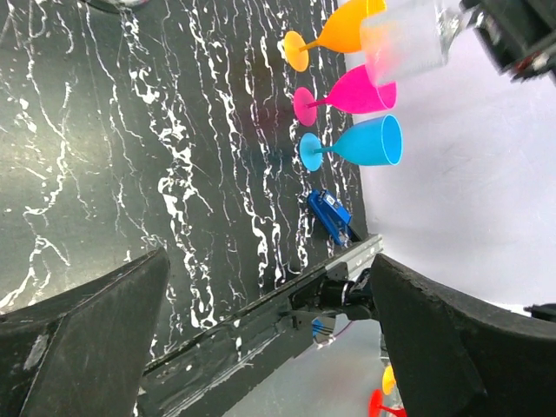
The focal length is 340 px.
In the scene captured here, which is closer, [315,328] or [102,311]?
[102,311]

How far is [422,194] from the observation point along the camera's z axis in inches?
30.97

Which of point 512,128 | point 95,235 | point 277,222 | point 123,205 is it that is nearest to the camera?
point 95,235

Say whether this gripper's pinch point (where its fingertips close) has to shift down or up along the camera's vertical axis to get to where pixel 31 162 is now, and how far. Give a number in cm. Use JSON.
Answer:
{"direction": "up", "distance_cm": 6.5}

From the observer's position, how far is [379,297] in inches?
5.30

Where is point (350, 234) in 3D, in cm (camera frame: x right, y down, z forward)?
(16.2, 4.8, 70.0)

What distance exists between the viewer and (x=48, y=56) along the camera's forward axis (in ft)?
1.097

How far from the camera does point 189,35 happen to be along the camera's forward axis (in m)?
0.463

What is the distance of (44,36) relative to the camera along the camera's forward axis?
0.333 metres

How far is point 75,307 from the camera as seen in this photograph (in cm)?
8.2

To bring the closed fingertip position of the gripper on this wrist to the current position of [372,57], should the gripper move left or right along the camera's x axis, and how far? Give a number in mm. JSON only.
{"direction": "right", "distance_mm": 100}

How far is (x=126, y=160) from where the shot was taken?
39.1 centimetres

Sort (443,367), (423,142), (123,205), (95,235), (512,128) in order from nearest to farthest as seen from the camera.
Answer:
1. (443,367)
2. (95,235)
3. (123,205)
4. (512,128)
5. (423,142)

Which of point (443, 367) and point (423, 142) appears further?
point (423, 142)

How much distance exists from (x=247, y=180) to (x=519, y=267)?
1.955ft

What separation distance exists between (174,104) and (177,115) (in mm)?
14

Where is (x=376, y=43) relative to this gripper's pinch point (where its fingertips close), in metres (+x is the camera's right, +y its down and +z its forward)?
(0.102, -0.180, 0.174)

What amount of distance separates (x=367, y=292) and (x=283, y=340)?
0.547ft

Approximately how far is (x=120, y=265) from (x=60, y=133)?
15.2 cm

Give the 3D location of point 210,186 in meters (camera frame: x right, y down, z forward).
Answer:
(-0.086, -0.035, 0.482)

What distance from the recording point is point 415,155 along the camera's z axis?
776 mm

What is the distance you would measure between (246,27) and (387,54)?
0.305 meters

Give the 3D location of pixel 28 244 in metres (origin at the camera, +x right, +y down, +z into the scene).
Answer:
(-0.230, 0.032, 0.318)

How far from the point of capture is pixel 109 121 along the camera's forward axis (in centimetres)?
37.9

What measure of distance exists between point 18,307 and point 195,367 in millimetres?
231

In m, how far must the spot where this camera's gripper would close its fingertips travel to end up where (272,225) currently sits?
0.429

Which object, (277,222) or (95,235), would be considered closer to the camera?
(95,235)
